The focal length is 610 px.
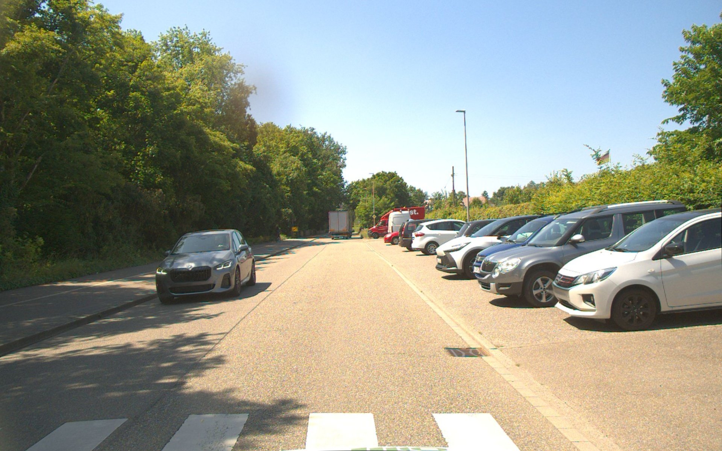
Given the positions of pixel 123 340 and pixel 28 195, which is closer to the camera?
pixel 123 340

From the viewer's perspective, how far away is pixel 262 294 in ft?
45.8

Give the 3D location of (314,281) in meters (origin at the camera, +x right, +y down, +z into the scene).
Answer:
(-1.48, 1.60, 17.11)

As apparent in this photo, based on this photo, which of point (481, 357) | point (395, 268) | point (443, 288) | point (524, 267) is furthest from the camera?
point (395, 268)

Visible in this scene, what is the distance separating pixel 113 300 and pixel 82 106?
17.8 meters

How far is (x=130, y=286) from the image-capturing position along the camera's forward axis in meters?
17.1

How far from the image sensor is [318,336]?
8587mm

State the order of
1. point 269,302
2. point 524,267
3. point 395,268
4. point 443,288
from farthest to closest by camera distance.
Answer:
point 395,268 > point 443,288 > point 269,302 > point 524,267

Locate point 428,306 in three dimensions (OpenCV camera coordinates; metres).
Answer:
(1.21, 1.57, 11.86)

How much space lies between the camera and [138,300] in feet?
46.6

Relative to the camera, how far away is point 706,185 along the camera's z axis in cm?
1448

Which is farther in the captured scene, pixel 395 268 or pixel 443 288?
pixel 395 268

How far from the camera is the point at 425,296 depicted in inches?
536

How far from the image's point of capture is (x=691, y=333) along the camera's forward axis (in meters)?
7.43

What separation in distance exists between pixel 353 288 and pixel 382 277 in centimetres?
304

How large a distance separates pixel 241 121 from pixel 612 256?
53320mm

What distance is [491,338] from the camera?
8.35 metres

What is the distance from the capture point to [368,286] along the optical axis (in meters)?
15.7

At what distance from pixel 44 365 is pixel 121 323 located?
3.67m

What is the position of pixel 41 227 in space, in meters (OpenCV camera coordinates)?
(-11.62, 0.20, 21.67)

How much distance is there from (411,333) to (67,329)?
613 centimetres

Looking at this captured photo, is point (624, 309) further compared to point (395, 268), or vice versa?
point (395, 268)

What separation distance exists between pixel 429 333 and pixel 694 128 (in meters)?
22.1
